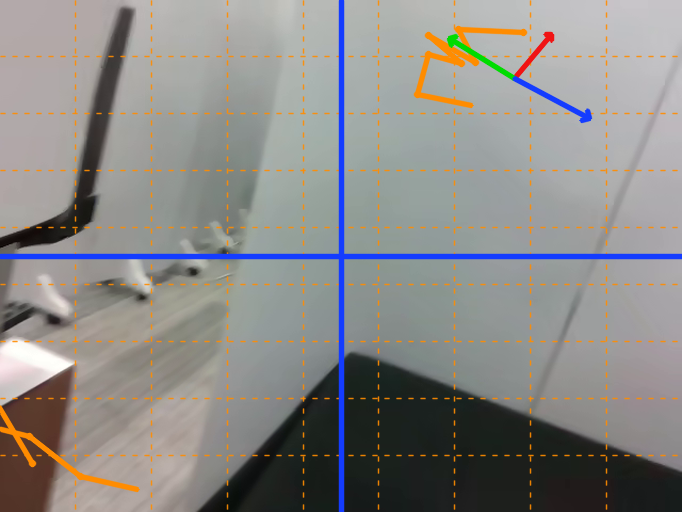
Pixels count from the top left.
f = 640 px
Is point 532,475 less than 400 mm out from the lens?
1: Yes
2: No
2
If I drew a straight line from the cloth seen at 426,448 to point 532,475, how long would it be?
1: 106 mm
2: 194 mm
1
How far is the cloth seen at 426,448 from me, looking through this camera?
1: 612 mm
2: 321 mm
1
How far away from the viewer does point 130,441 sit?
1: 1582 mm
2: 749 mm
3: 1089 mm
1
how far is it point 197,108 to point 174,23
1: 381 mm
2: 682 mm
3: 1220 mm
1
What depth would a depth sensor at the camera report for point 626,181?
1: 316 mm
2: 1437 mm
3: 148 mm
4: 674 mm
4
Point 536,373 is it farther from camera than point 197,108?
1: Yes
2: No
2
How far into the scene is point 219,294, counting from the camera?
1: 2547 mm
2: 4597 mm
1
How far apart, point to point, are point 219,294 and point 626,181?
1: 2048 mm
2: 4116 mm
1
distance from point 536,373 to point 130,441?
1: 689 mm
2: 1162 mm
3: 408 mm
2
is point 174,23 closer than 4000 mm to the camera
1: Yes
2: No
1
